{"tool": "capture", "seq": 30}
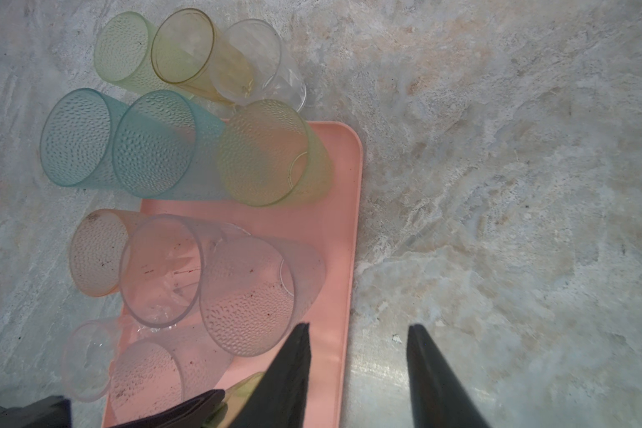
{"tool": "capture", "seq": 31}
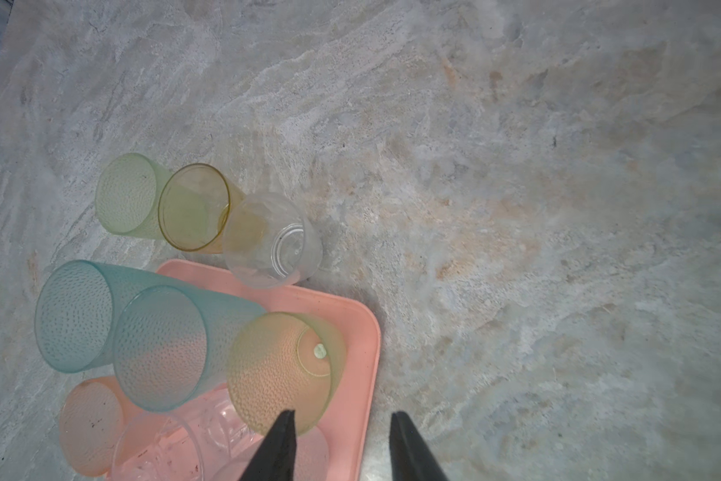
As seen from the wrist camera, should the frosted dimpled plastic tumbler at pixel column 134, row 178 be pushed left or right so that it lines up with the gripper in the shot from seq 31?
right
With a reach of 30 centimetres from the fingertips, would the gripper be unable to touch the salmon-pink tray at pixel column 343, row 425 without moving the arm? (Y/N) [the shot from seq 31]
N.
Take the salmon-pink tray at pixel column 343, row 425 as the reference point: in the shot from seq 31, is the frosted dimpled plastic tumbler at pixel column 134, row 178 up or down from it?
up
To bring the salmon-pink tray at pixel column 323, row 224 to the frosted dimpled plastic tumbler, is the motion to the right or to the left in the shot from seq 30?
left
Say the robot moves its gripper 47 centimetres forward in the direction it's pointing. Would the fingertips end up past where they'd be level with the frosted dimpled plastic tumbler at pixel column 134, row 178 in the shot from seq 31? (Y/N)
Y.
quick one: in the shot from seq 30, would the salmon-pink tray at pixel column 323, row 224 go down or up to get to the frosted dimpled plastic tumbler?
up
